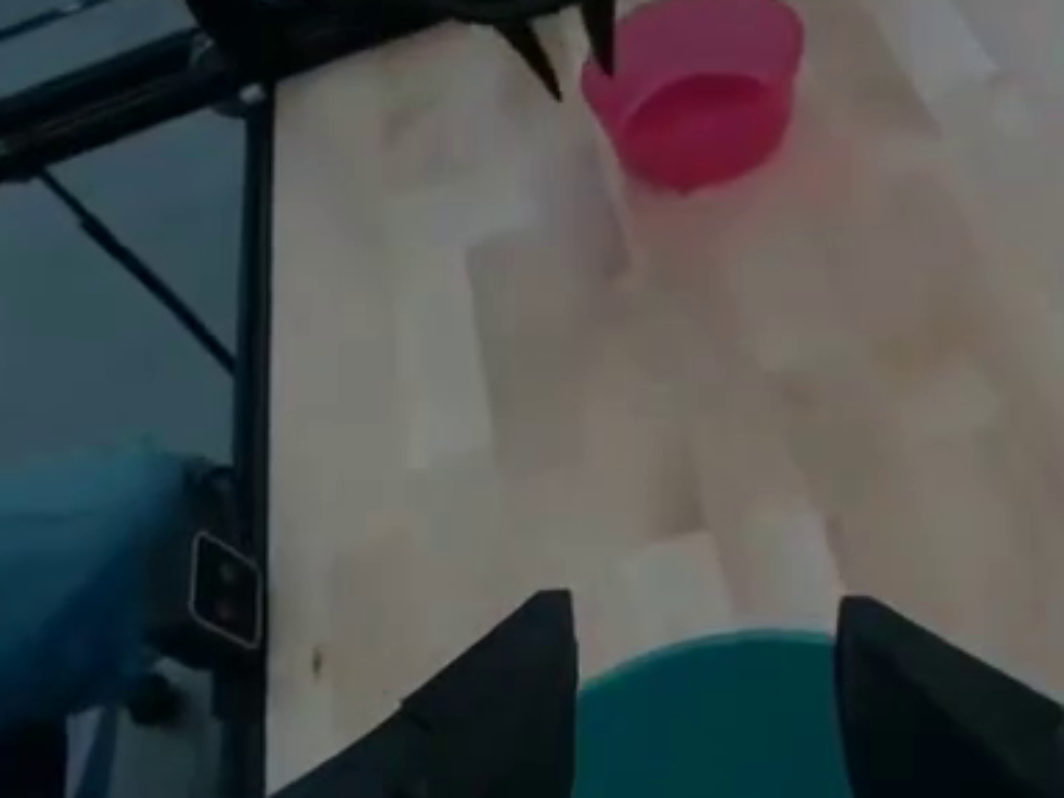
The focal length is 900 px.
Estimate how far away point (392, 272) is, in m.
0.51
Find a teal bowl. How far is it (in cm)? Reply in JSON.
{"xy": [705, 793], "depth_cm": 22.1}
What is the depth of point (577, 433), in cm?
42.1
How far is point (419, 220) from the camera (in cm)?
52.6
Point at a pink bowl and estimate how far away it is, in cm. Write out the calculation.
Position in the image: (694, 103)
Endpoints: (601, 120), (798, 54)
Size in the image = √((798 - 601)² + (120 - 54)²) = 208 px
Real size ≈ 11.0 cm
Depth = focal length × real size / size in the image = 900 × 11.0 / 208 = 47.6 cm
